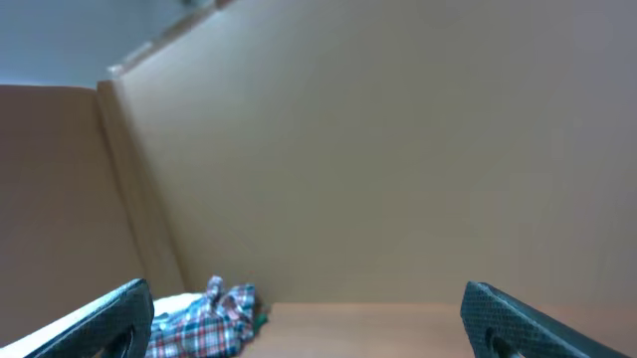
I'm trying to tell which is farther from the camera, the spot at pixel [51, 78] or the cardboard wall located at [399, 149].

the spot at pixel [51, 78]

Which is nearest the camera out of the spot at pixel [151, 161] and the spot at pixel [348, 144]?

the spot at pixel [348, 144]

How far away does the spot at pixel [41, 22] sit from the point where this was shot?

~133.6 centimeters

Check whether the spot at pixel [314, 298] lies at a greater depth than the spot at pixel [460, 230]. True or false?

true

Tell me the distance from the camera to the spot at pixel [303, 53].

~68.0 centimeters

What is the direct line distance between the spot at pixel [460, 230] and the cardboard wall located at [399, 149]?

~18.5 centimeters

